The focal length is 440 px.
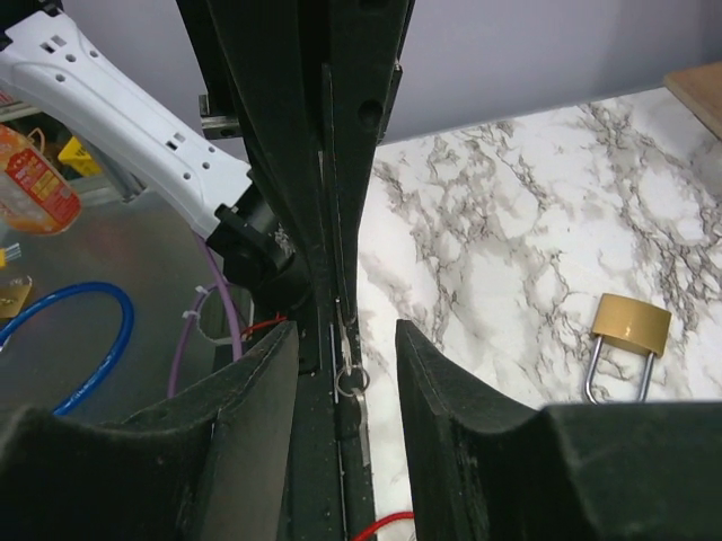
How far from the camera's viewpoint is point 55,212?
24.50 inches

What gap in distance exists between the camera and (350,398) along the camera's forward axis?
0.406 m

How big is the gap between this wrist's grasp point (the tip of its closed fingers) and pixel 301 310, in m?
0.330

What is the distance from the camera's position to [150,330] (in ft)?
1.643

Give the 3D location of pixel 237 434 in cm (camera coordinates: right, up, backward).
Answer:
(-2.1, -2.7, -7.4)

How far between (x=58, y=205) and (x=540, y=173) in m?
0.659

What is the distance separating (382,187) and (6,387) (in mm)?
497

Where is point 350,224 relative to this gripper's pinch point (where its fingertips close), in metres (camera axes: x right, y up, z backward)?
(0.001, 0.036, -0.006)

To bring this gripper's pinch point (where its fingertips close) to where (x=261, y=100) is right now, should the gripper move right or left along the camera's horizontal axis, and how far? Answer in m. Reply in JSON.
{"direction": "left", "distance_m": 0.023}

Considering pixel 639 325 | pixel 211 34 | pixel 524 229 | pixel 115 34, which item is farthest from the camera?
pixel 115 34

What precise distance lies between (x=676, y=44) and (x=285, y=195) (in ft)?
2.339

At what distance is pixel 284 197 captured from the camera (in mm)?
147

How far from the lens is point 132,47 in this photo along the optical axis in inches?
21.55

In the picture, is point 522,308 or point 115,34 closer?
point 522,308

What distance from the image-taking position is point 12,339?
532mm

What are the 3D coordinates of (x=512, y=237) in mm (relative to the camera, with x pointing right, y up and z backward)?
(164, 39, -488)

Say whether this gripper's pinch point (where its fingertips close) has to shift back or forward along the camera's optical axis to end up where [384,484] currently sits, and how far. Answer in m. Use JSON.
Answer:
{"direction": "forward", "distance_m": 0.209}

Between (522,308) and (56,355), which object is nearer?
(522,308)

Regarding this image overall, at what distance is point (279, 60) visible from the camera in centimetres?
11.8

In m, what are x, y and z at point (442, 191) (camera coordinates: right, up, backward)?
(0.099, 0.103, -0.555)

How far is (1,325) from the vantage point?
540 mm

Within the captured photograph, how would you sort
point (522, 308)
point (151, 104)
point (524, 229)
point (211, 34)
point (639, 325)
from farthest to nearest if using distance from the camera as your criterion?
1. point (524, 229)
2. point (522, 308)
3. point (639, 325)
4. point (151, 104)
5. point (211, 34)

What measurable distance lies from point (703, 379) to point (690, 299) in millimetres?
80

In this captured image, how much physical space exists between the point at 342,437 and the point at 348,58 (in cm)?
34.0

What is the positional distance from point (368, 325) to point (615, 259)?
259mm

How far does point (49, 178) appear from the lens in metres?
0.610

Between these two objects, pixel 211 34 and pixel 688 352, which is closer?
pixel 211 34
